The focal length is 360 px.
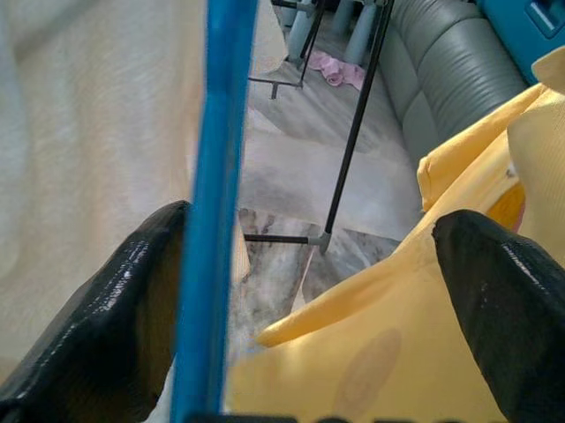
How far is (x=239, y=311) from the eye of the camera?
2.736 ft

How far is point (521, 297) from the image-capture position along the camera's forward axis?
6.8 cm

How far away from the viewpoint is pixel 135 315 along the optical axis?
63 millimetres

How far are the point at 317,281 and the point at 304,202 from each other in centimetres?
22.9

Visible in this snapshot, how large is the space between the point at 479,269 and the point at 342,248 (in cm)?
91.4

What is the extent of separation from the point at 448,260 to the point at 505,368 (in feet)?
0.098

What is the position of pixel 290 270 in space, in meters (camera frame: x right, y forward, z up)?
(0.022, 0.906, -0.161)

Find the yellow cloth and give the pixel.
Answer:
(397, 353)

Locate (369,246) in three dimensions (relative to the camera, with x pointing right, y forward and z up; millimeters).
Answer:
(246, 1007, -109)

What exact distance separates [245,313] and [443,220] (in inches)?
30.89

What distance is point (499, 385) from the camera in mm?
73

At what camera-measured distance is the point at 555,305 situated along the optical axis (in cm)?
6.1

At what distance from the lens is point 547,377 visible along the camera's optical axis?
0.204 feet

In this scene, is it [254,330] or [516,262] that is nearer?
[516,262]

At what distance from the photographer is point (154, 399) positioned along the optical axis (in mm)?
70

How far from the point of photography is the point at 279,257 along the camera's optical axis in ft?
3.006

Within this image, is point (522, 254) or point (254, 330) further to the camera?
point (254, 330)

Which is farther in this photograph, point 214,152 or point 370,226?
point 370,226
